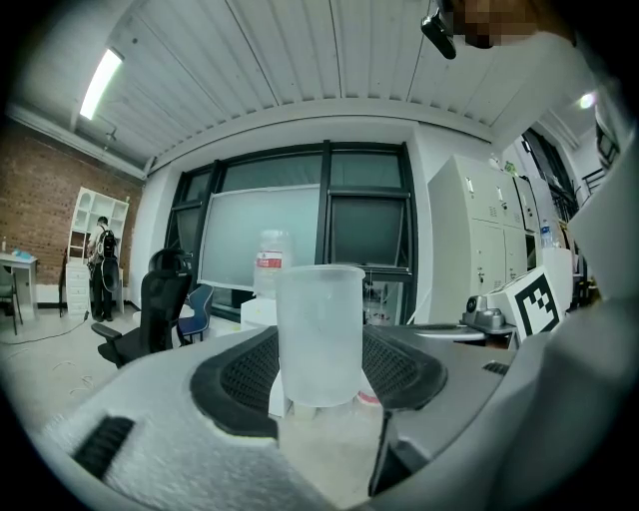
In this photo, of the dispenser located at (262, 304) and the translucent plastic cup located at (319, 334), the one closer to the camera is the translucent plastic cup.
Comparing the spot at pixel (212, 295) and the spot at pixel (272, 138), the more distant object is the spot at pixel (272, 138).
The distance from the camera to the spot at pixel (227, 258) is 1.71 m.
Looking through the camera, the spot at pixel (208, 204) is about 1.82 m away.
Measured from the camera, the spot at pixel (301, 287) is 0.08 m away.
